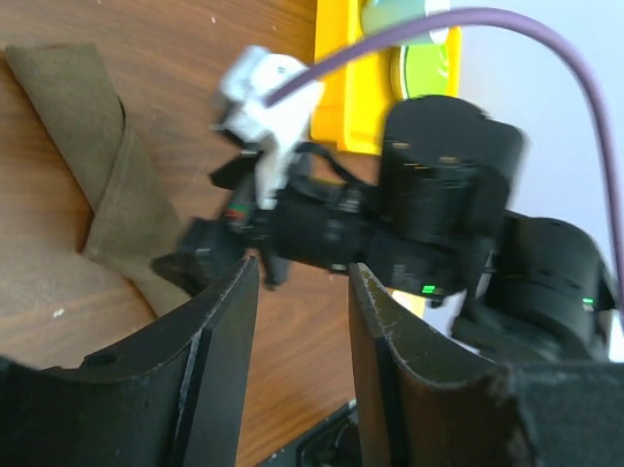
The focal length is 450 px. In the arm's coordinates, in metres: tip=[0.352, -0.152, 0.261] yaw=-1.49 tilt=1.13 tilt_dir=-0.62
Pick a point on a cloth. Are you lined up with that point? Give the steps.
Cloth: pixel (136, 227)
Spot straight below the gripper: (3, 213)
Error right in the picture ≈ 0.096 m
Error up in the picture ≈ -0.021 m
Picture right, in the arm's axes = (cos(yaw), sin(yaw)) = (cos(-1.49), sin(-1.49)) = (0.081, -0.997)
Picture up, in the arm's axes = (-sin(yaw), cos(yaw)) = (0.997, 0.081)
Move = error right × picture right + error up × picture up = 0.096 × (0.081, -0.997) + (-0.021) × (0.997, 0.081) = (-0.013, -0.097) m
Goal = tip + move = (0.352, -0.152) + (-0.013, -0.097) = (0.339, -0.249) m
Distance to move = √((-0.013)² + (-0.097)²) = 0.098 m
Lined up (within 0.02 m)? 0.098 ≥ 0.02, so no
